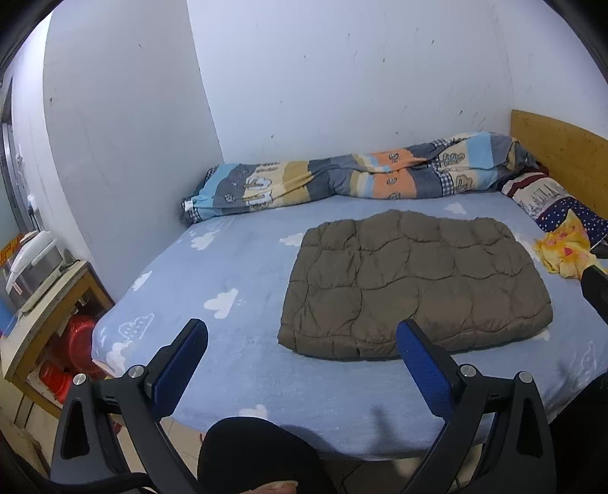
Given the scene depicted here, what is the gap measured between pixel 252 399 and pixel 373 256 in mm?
329

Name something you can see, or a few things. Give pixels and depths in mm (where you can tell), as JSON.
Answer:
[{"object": "wooden side table", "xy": [57, 300]}, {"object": "white appliance", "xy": [34, 262]}, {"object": "blue cloud-print bed", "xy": [228, 274], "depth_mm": 637}]

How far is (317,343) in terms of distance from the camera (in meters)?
0.34

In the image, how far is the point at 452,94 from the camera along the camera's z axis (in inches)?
35.78

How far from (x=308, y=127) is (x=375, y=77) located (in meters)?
0.50

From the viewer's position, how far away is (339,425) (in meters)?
0.27

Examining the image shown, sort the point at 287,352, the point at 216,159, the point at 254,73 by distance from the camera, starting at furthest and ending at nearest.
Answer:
the point at 216,159
the point at 254,73
the point at 287,352

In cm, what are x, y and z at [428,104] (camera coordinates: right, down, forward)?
(72.1, -85.9, 98.9)

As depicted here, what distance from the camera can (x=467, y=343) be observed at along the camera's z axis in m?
0.29

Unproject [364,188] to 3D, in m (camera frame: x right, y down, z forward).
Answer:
(0.243, -0.260, 0.871)

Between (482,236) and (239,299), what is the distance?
1.901ft

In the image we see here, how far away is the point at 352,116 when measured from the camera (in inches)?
44.80

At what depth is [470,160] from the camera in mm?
748

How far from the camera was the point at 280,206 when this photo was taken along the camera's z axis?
0.98 metres

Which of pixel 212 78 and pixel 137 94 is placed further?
pixel 212 78

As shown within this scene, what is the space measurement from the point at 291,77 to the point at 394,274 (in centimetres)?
126.4

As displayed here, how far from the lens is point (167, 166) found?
3.039 ft

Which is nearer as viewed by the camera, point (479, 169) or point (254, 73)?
point (479, 169)
